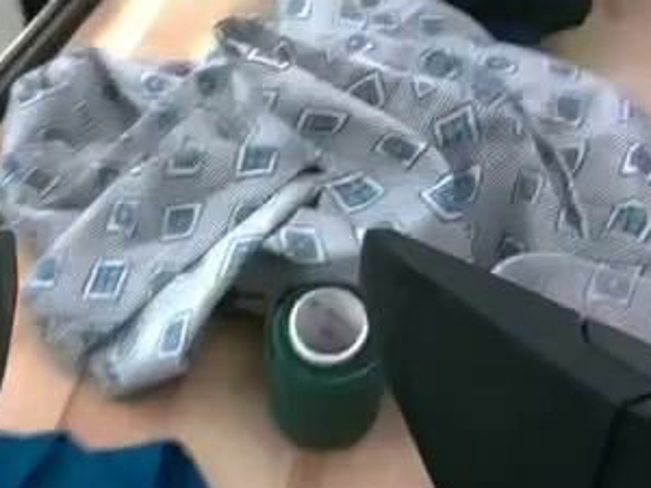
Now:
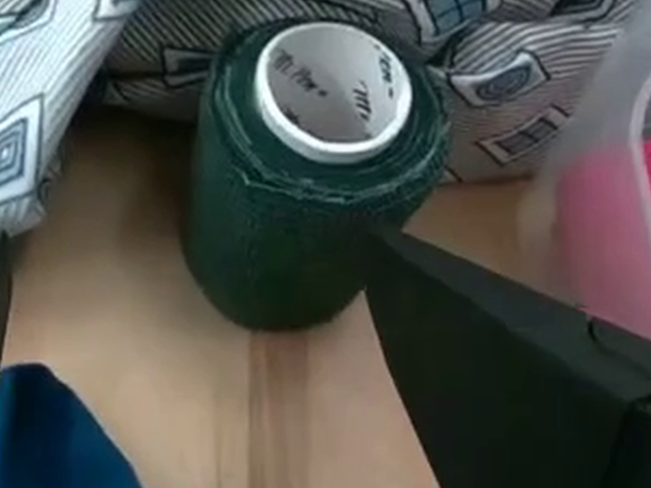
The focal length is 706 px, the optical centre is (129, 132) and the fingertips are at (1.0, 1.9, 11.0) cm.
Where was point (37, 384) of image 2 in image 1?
[174, 454]
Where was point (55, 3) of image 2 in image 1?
[203, 264]
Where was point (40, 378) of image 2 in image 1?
[176, 451]
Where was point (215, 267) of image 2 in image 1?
[276, 409]
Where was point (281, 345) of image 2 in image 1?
[311, 461]
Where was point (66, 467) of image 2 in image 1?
out of view
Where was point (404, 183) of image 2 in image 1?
[352, 379]
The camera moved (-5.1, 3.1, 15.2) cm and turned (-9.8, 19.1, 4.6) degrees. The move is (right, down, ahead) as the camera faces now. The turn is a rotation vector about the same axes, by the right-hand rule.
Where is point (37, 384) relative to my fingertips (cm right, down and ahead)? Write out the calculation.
In image 1: (174, 454)
Lens distortion: small
Corrected for the turn = (174, 454) rotated by (9.8, -19.1, -4.6) degrees = (-41, 329)
Shift in x = -41 - 37 = -78 px
Pixels from centre = -41 - 129 = -170 px
Depth = (focal length * move right - pixels from centre * move ahead) / shift = (706 * (-5.1) - (-170) * 15.2) / (-78) = (-3600.6 - (-2584)) / (-78) = -1016.6 / (-78) = 13.0 cm
Right of the camera = (x - centre x) * depth / focal length = (37 - 129) * 13.0 / 706 = -1.7 cm
Down from the camera = (y - centre y) * depth / focal length = (384 - 132) * 13.0 / 706 = 4.6 cm
Offset = (right, down, depth) - fingertips = (-1.7, 4.6, 13.0) - (1.0, 1.9, 11.0) = (-2.7, 2.7, 2.0) cm
Would the fingertips close on that exact spot? no
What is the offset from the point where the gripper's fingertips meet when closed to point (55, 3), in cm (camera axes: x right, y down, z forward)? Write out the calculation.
In image 1: (203, 264)
Lens distortion: small
Corrected for the turn = (203, 264) rotated by (9.8, -19.1, -4.6) degrees = (-29, 145)
Shift in y = 145 - 3 = 142 px
Pixels from centre = 145 - 132 = 13 px
Depth = (focal length * move down - pixels from centre * move ahead) / shift = (706 * 3.1 - 13 * 15.2) / 142 = (2188.6 - 197.6) / 142 = 1991 / 142 = 14.0 cm
Right of the camera = (x - centre x) * depth / focal length = (55 - 129) * 14.0 / 706 = -1.5 cm
Down from the camera = (y - centre y) * depth / focal length = (3 - 132) * 14.0 / 706 = -2.6 cm
Offset = (right, down, depth) - fingertips = (-1.5, -2.6, 14.0) - (1.0, 1.9, 11.0) = (-2.5, -4.5, 3.0) cm
Would the fingertips close on that exact spot? no
